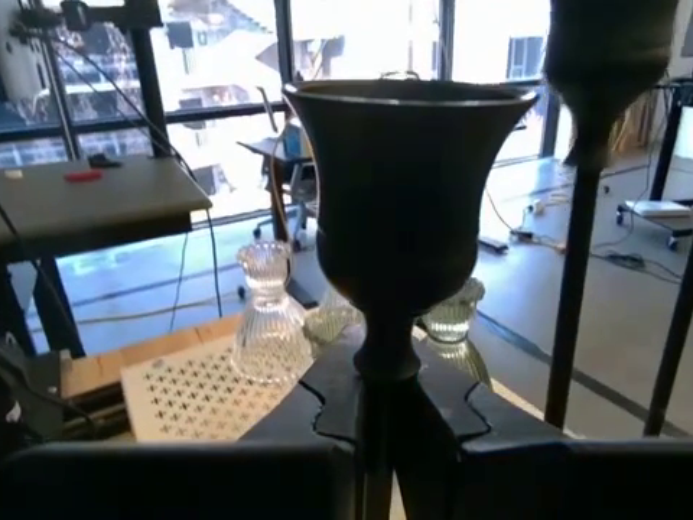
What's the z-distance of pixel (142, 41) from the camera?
About 111.6 centimeters

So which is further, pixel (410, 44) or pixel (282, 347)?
Pixel (410, 44)

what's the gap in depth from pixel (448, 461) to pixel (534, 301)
About 235.7 centimeters

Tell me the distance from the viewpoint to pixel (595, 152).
About 10.3 centimeters

